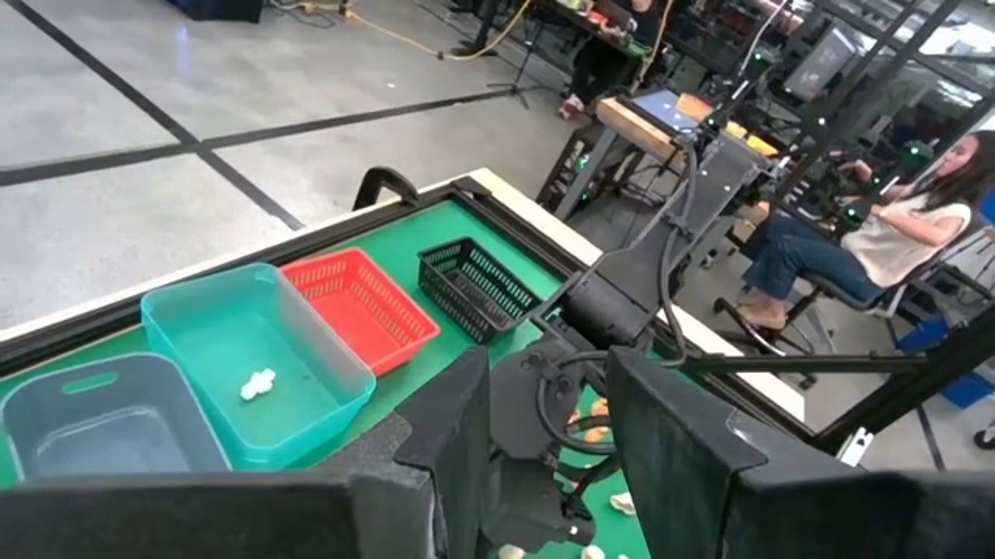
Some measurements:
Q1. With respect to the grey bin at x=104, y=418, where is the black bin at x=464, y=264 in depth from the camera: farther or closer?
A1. farther

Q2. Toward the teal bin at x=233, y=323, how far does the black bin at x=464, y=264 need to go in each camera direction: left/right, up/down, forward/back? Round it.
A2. 22 centimetres left / 7 centimetres down / 23 centimetres back

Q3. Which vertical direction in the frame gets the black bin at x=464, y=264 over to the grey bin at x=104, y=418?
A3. down

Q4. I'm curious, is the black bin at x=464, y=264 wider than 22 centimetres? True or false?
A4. false

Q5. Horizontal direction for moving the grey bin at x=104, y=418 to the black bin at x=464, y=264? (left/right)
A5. right

